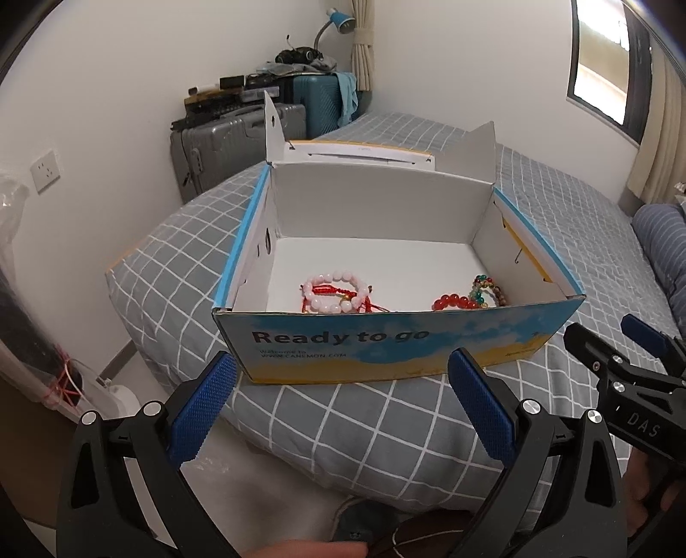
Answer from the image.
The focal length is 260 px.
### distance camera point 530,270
27.2 centimetres

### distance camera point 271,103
31.7 centimetres

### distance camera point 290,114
76.7 centimetres

